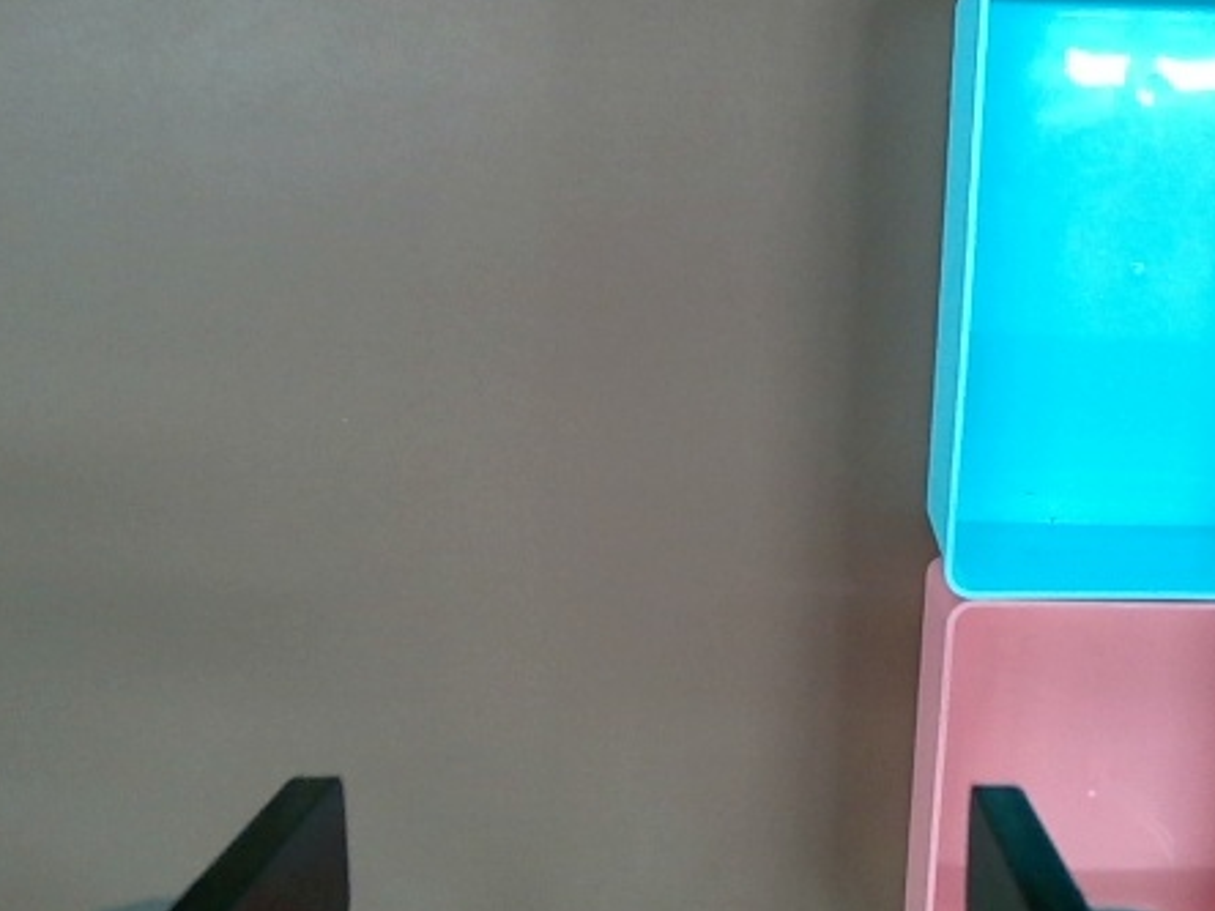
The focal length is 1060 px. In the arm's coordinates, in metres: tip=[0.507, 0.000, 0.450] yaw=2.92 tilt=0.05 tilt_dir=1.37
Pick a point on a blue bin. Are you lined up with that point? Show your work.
Blue bin: at (959, 255)
Spot straight below the gripper: (709, 395)
Offset right in the picture ≈ 0.125 m
Offset up in the picture ≈ 0.079 m
Picture right, in the arm's axes = (cos(yaw), sin(yaw)) = (cos(2.92), sin(2.92)) = (-0.976, 0.220)
Picture up, in the arm's axes = (-sin(yaw), cos(yaw)) = (-0.220, -0.976)
Move = offset right * picture right + offset up * picture up = 0.125 * (-0.976, 0.220) + 0.079 * (-0.220, -0.976) = (-0.139, -0.050) m
Target = tip + move = (0.507, 0.000) + (-0.139, -0.050) = (0.368, -0.050) m
Length of the move = sqrt((-0.139)^2 + (-0.050)^2) = 0.148 m
Lined up (within 0.02 m)? 0.148 >= 0.02, so no
